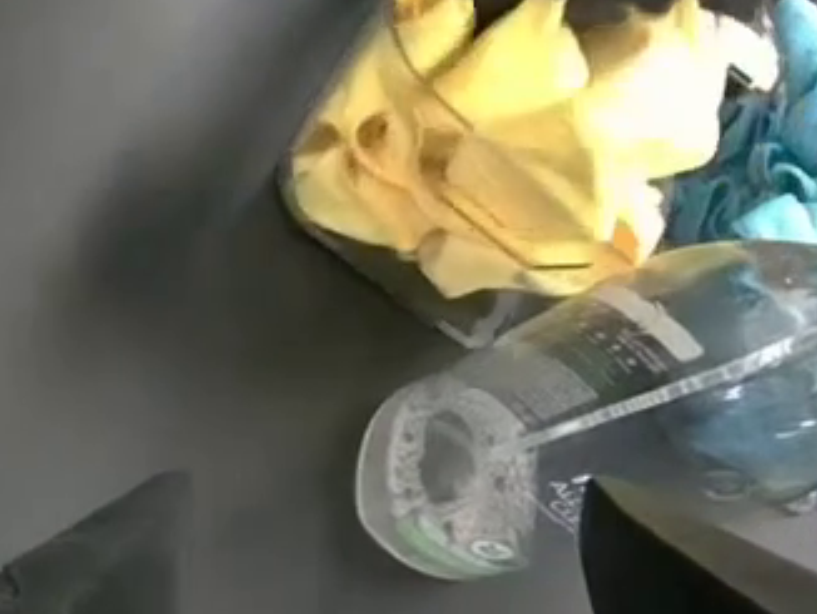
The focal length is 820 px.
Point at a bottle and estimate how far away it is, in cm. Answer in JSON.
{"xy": [718, 374], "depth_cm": 22.2}
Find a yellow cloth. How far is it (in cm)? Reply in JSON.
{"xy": [489, 146], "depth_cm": 30.2}
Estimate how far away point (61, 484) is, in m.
0.28
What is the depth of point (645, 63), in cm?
30.1
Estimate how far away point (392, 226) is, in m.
0.34
